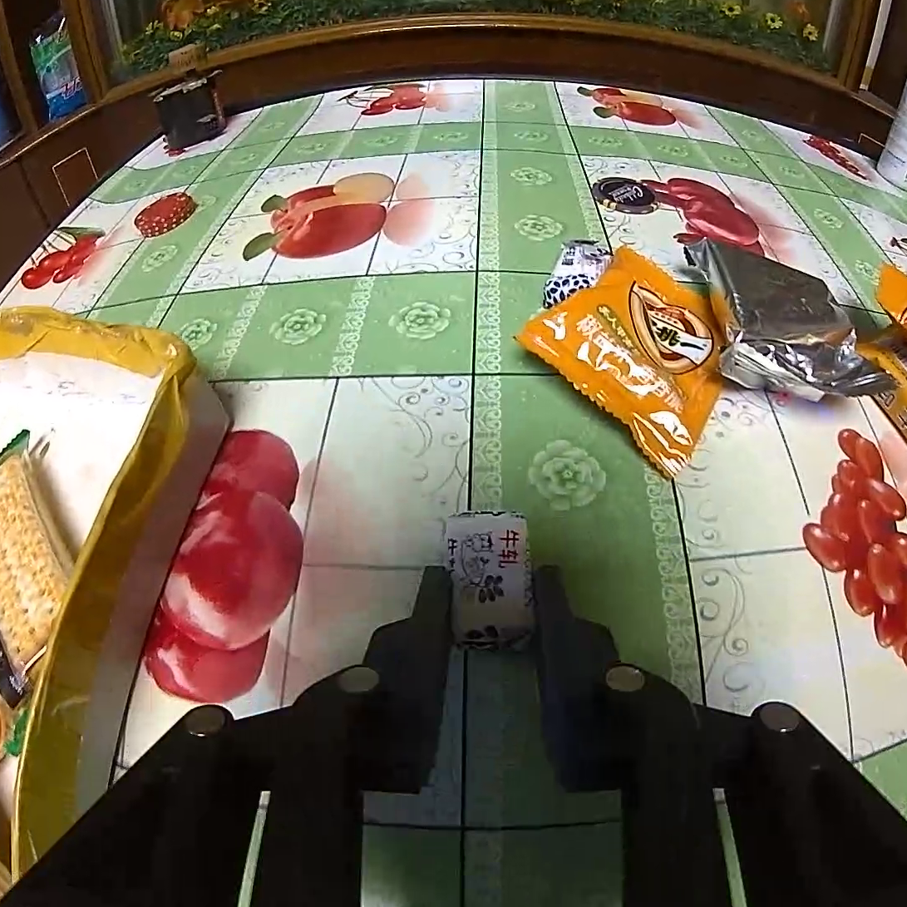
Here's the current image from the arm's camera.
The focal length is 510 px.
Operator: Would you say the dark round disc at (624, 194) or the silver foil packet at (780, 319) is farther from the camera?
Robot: the dark round disc
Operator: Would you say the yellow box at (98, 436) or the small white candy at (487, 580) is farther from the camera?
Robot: the yellow box
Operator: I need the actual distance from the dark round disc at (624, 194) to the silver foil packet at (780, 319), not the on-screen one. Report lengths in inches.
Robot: 5.2 inches
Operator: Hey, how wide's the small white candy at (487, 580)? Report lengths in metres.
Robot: 0.018 metres
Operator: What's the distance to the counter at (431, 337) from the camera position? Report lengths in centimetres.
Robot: 18.2 centimetres
